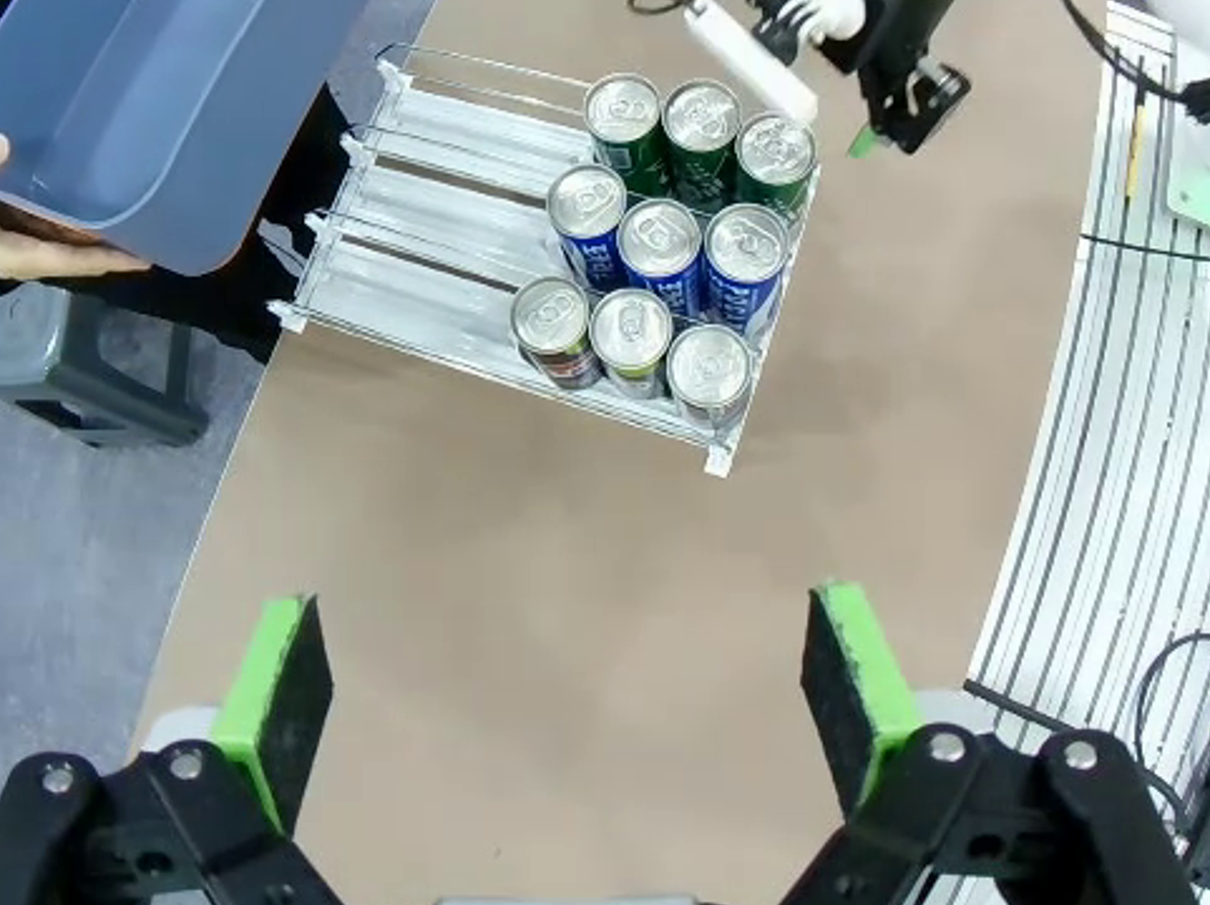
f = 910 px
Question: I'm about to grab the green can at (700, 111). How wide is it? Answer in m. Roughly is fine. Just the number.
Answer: 0.04

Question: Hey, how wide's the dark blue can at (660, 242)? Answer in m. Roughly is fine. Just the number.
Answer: 0.05

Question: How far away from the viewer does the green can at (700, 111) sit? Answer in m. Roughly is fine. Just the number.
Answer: 0.57

